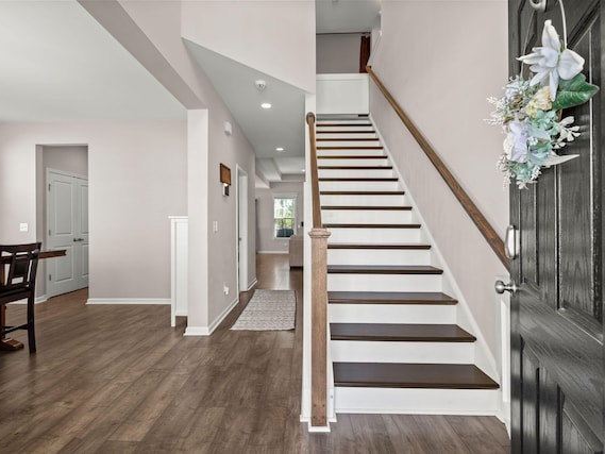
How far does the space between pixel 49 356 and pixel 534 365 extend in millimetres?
3548

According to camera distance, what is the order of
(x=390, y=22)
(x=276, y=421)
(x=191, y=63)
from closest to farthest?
1. (x=276, y=421)
2. (x=191, y=63)
3. (x=390, y=22)

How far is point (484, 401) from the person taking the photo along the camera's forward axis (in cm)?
206

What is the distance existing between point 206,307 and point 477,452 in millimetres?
2726

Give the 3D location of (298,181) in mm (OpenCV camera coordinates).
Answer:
(-154, -1617, 12765)

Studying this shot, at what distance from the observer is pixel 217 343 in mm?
3417

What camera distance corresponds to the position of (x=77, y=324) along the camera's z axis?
4.06 meters

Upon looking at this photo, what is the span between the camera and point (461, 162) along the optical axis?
99.1 inches

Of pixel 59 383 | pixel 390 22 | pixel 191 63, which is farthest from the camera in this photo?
pixel 390 22

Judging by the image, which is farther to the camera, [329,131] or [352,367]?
[329,131]

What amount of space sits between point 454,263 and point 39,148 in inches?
229

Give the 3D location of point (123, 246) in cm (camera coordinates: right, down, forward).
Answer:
(-260, 28, 521)

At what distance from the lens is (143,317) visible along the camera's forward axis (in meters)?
4.43

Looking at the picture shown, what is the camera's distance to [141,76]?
367cm

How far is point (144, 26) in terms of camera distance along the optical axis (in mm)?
2393

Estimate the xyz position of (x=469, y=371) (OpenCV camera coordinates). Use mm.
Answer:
(1006, 872, 2187)

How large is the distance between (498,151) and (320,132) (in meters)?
3.72

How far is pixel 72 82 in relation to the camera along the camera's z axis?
12.4ft

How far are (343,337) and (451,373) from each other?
0.67 m

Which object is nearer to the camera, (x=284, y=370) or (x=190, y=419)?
(x=190, y=419)

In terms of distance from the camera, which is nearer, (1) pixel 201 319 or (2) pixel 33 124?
(1) pixel 201 319

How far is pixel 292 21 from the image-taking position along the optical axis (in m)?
3.68

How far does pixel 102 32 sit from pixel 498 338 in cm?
343
